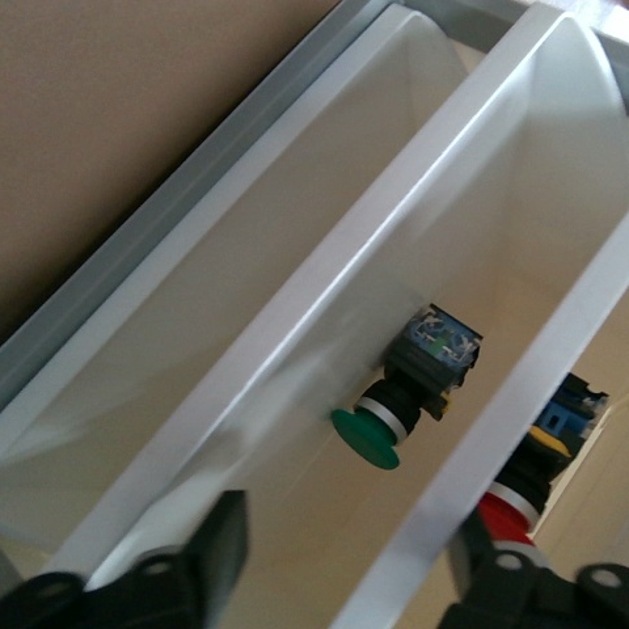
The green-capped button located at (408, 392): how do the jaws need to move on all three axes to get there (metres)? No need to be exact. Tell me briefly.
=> 0.02 meters to the right, 0.02 meters up and 0.08 meters forward.
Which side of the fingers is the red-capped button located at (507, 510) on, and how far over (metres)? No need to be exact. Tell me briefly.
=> Estimate: 0.06 meters to the right.
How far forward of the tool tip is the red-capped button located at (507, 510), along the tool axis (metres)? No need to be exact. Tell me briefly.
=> 0.03 meters or so.
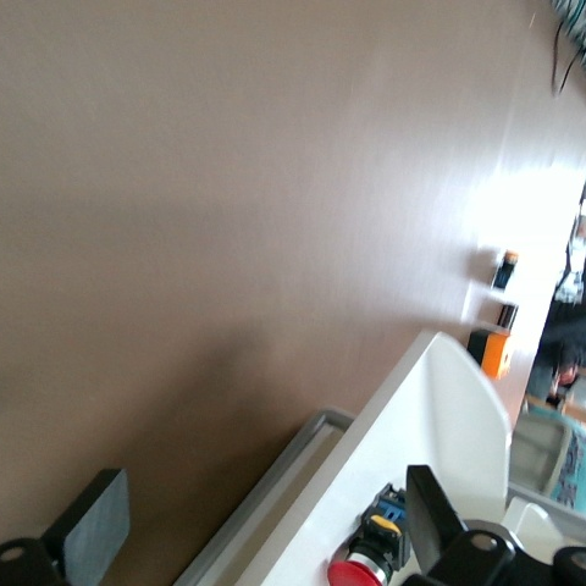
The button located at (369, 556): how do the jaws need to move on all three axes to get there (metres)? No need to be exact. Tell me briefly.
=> 0.05 meters to the right, 0.10 meters down and 0.10 meters forward.
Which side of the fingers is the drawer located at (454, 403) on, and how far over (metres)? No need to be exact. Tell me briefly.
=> Estimate: 0.13 meters to the right.
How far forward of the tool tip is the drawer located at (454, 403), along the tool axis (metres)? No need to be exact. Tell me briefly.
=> 0.19 meters or so.
